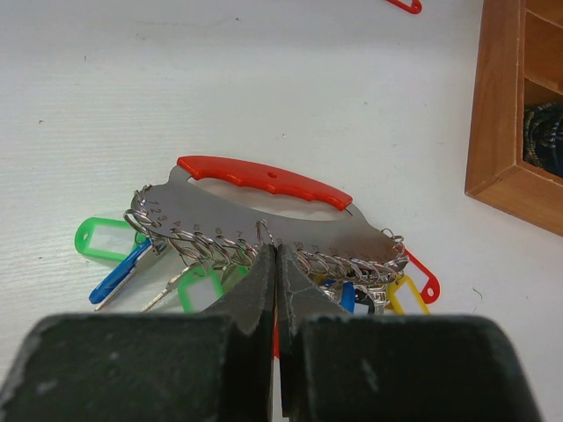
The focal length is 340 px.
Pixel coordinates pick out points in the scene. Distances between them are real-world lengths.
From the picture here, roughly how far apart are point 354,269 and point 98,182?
0.16 metres

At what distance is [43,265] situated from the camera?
186mm

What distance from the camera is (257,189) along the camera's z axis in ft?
0.74

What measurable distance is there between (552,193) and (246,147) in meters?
0.21

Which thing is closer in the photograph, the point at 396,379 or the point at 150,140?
the point at 396,379

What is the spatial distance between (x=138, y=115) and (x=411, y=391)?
0.797 feet

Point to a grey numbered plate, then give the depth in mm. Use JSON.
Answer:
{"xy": [212, 216], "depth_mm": 170}

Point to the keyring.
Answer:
(264,180)

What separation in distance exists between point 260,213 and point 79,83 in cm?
16.1

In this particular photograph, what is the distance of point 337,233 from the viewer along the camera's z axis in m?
0.19

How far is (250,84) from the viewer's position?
0.26m

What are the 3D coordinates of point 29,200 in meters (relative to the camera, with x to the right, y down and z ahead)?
(-0.146, -0.007, 0.197)

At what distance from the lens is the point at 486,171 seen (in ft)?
0.83

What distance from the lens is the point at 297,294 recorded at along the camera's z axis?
9.0cm

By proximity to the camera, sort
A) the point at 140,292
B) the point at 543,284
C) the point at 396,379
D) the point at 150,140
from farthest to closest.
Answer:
the point at 543,284, the point at 150,140, the point at 140,292, the point at 396,379

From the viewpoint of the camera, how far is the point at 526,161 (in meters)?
0.23

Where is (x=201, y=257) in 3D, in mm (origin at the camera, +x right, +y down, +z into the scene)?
(-38, 21, 164)

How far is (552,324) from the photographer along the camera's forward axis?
0.24 metres

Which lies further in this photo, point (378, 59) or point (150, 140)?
point (378, 59)
